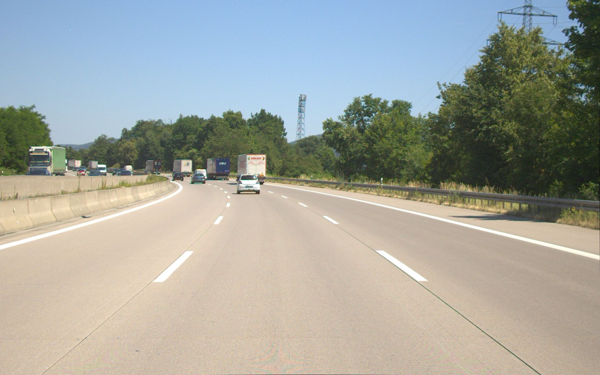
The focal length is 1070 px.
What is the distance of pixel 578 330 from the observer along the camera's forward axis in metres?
10.6

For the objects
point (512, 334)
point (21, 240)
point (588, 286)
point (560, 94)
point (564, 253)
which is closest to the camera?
point (512, 334)

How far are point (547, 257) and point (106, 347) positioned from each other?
11.7 m

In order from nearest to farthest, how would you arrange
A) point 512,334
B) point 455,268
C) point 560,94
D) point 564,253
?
1. point 512,334
2. point 455,268
3. point 564,253
4. point 560,94

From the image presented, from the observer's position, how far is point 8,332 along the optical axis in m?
10.4

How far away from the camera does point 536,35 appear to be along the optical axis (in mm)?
63518

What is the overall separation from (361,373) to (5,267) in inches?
418

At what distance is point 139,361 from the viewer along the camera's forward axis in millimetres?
8786

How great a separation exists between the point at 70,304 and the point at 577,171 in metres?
38.0

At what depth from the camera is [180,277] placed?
15.8 m

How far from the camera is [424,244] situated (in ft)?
76.8

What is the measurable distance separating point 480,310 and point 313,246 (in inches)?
415

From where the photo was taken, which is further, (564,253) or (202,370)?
(564,253)

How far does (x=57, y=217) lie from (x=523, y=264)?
18.7 meters

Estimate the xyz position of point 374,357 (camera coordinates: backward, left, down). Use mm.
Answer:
(-9034, -647, 1455)

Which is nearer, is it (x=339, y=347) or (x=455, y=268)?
(x=339, y=347)

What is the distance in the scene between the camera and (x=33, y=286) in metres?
14.8

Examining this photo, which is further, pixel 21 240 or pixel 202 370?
pixel 21 240

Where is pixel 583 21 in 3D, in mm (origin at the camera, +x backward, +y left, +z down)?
(-36496, -9747, -5499)

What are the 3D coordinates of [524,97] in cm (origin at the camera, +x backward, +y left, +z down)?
(-5498, -1161, -438)

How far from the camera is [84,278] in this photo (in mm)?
15605

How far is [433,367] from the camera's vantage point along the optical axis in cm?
847

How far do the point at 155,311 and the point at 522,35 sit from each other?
54554 mm
